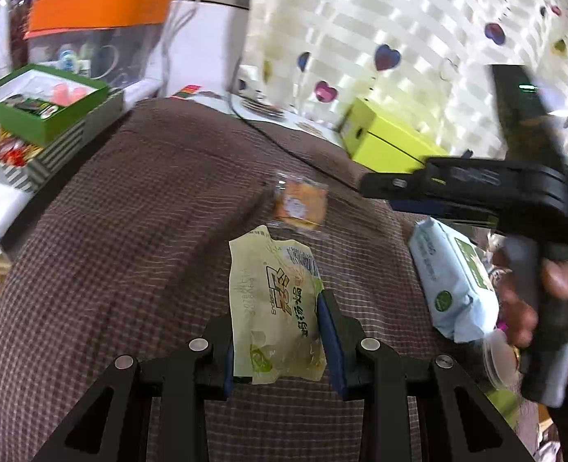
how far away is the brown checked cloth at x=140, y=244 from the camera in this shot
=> 6.7 inches, roughly.
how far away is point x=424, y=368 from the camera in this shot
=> 2.6 inches, roughly.
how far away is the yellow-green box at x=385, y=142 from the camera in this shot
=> 15.7 inches, roughly.
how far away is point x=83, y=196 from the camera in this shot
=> 7.0 inches, roughly.
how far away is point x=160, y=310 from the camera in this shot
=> 5.4 inches, roughly.
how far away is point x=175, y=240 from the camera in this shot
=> 7.2 inches, roughly.
